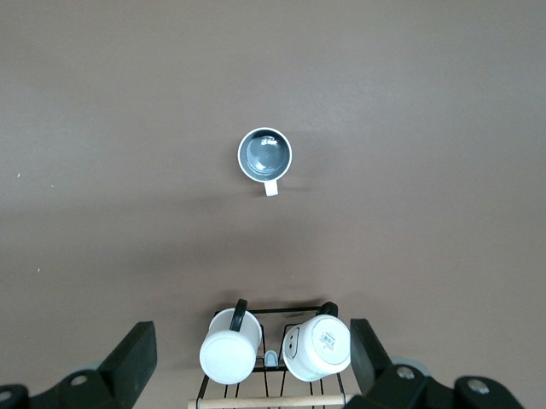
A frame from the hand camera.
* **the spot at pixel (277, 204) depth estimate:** 61.0 cm
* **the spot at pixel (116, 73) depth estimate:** 57.2 cm
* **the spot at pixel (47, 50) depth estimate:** 56.7 cm
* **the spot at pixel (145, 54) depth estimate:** 56.5 cm
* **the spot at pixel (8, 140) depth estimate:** 59.7 cm
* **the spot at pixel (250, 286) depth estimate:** 64.0 cm
